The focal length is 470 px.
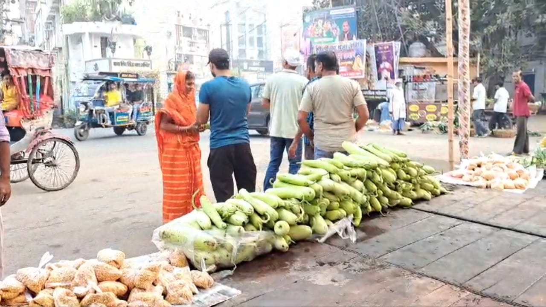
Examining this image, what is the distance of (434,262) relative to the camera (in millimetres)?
2541

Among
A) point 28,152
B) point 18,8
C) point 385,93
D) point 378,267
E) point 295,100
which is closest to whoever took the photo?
point 378,267

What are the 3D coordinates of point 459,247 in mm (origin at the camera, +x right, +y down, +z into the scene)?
(1109, 556, 2787)

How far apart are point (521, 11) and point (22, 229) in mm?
16974

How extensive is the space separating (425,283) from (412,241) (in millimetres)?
653

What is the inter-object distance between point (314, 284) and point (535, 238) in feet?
5.18

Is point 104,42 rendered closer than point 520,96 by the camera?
No

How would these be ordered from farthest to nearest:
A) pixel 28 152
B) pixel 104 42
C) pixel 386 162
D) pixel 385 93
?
pixel 104 42
pixel 385 93
pixel 28 152
pixel 386 162

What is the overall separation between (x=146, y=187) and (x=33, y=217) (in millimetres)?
1840

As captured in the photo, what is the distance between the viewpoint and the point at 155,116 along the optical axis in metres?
4.40

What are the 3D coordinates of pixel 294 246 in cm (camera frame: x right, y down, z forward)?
(13, 57, 285)

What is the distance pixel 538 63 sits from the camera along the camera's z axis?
20.0 meters

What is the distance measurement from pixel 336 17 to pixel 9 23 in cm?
2687

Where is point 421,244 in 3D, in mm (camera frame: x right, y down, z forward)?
(900, 554, 2838)

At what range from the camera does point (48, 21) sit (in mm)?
33750

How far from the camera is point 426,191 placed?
410cm

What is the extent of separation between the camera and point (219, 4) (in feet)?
125

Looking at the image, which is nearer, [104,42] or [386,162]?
[386,162]

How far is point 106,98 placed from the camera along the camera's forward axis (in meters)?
16.6

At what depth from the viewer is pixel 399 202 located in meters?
3.74

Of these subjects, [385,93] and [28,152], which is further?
[385,93]

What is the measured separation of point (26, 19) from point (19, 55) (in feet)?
134

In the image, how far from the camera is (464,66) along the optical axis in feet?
21.1
